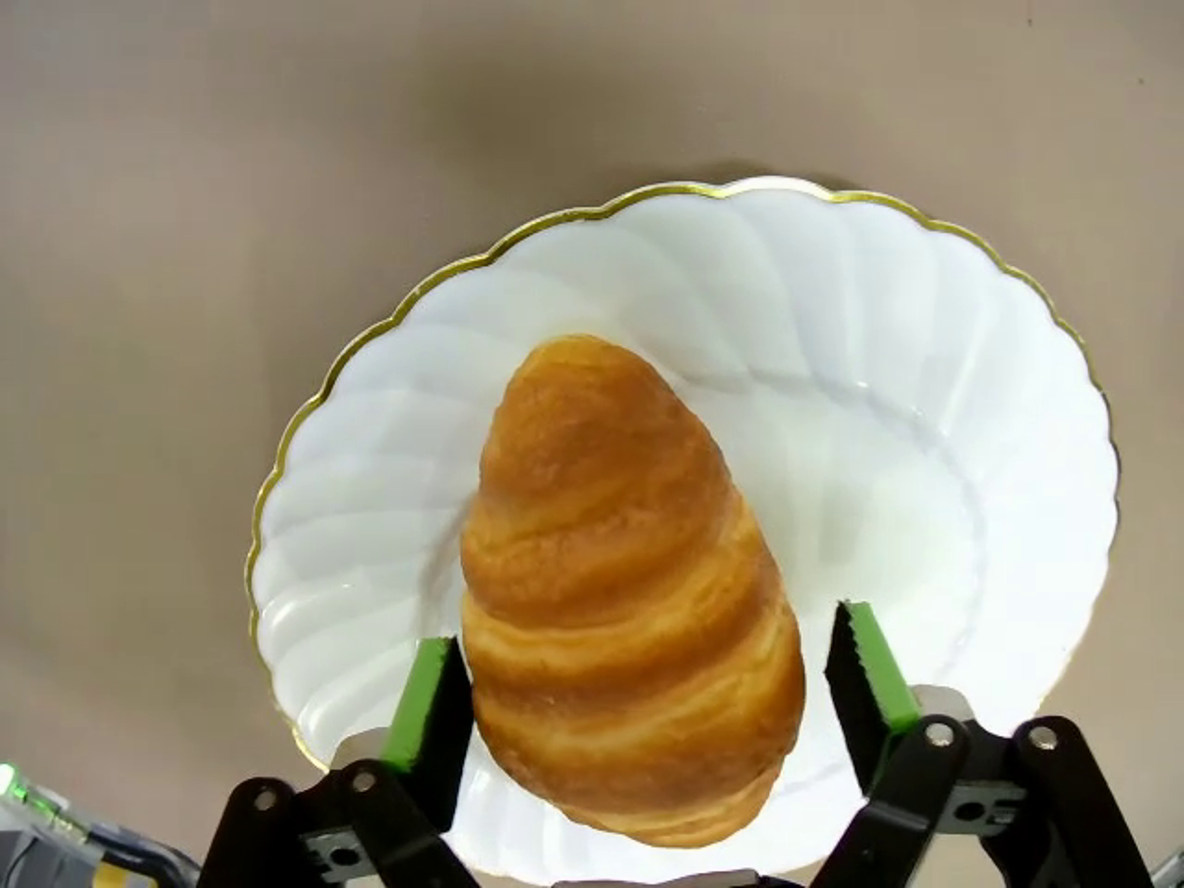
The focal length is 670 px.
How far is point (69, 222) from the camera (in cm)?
10.6
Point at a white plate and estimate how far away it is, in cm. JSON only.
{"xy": [925, 370], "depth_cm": 12.3}
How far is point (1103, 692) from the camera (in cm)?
20.0
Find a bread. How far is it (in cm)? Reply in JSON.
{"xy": [620, 576], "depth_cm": 9.8}
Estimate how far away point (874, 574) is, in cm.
15.1
